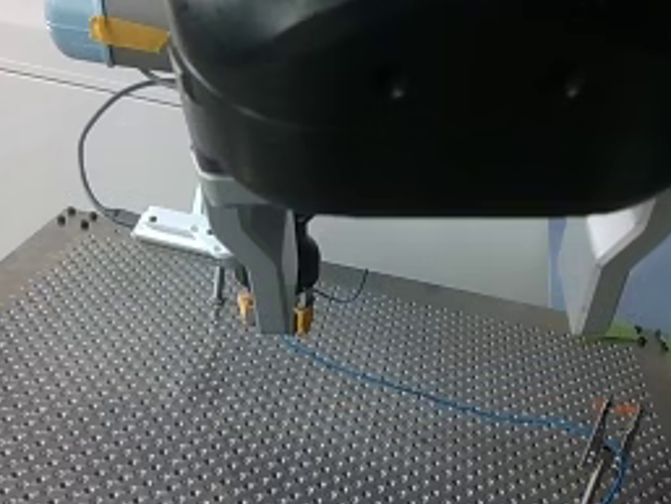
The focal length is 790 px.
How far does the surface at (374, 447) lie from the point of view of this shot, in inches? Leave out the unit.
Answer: 29.1
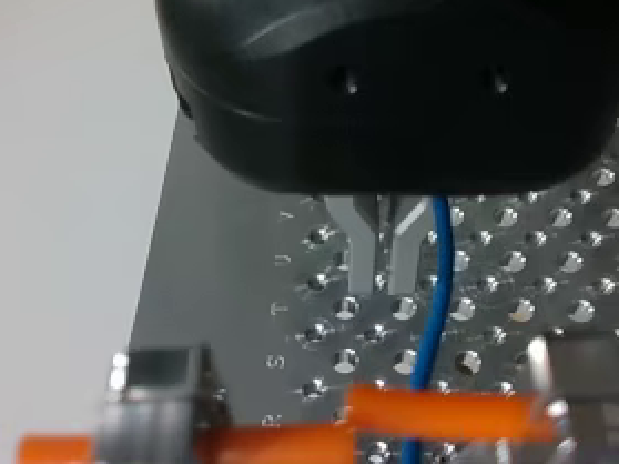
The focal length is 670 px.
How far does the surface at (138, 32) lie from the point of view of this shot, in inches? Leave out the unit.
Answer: 13.5
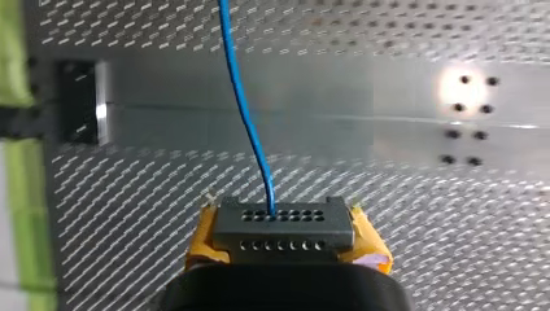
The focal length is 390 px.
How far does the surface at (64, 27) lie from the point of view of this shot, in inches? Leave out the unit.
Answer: 17.8
